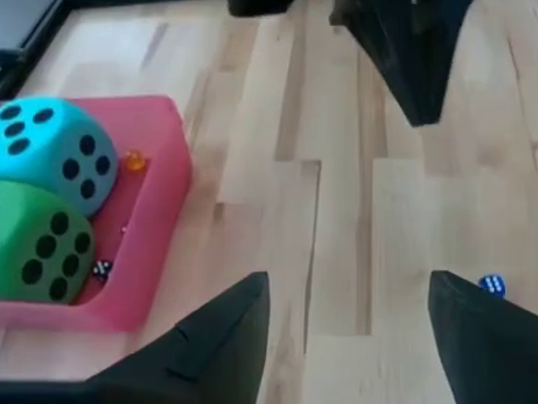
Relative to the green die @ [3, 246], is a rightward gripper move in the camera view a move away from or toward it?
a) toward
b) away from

b)

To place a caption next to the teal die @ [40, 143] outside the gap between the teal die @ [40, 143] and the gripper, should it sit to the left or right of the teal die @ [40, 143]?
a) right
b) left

b)

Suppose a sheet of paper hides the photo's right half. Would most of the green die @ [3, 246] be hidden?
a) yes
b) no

b)

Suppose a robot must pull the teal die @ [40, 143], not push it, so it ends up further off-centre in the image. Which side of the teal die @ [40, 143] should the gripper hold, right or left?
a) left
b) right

a)

